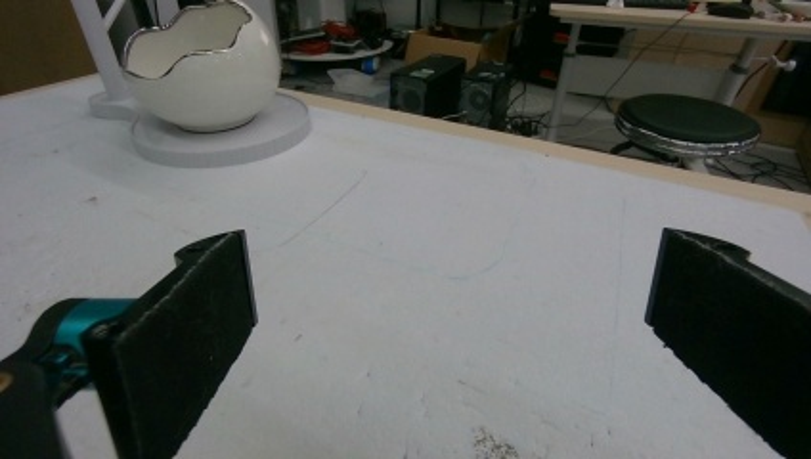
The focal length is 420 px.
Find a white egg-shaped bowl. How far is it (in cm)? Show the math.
Location: (201, 62)
Endpoints: (141, 102), (271, 37)
Apparent size = sqrt((271 - 141)**2 + (102 - 37)**2) = 145 px
Actual size ~ 12.3 cm
Depth = focal length * actual size / apparent size = 420 * 12.3 / 145 = 35.6 cm
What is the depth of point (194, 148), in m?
0.358
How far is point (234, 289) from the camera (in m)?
0.084
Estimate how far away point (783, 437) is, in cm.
6.8
